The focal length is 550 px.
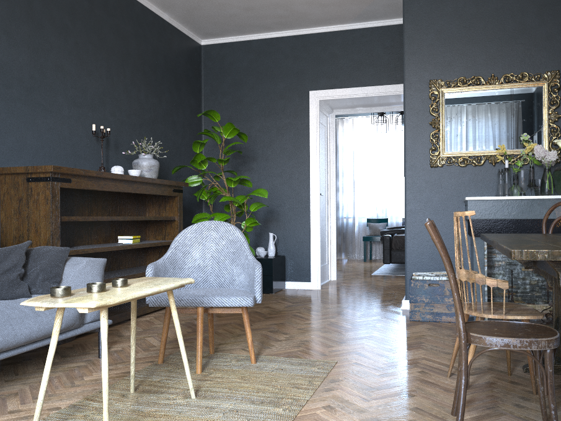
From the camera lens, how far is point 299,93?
6392mm

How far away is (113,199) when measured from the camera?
486 centimetres

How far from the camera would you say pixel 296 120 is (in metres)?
6.40

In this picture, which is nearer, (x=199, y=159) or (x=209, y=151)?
(x=199, y=159)

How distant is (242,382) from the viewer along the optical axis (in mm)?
2741

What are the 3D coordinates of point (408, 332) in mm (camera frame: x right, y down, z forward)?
(918, 869, 3918)

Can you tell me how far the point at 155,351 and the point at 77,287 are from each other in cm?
64

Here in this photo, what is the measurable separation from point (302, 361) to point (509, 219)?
203 cm

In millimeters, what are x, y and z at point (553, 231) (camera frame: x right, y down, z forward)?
(2011, 155, 4032)

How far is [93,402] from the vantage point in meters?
2.47

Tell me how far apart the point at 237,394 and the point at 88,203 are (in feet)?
8.44

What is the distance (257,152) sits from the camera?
654 cm

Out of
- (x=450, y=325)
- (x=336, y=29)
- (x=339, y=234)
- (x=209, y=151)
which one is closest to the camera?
(x=450, y=325)

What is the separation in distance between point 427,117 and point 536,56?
100cm

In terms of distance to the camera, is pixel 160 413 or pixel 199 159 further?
pixel 199 159

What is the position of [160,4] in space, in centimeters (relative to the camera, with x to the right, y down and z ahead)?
(-122, -209, 560)

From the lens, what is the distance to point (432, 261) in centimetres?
484

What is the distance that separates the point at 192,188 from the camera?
21.2 feet

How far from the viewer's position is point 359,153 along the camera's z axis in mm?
10709

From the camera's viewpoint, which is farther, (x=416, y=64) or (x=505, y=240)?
(x=416, y=64)

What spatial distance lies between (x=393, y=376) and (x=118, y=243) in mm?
2844

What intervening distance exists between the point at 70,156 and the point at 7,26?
104 centimetres

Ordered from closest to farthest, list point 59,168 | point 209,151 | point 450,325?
point 59,168 → point 450,325 → point 209,151
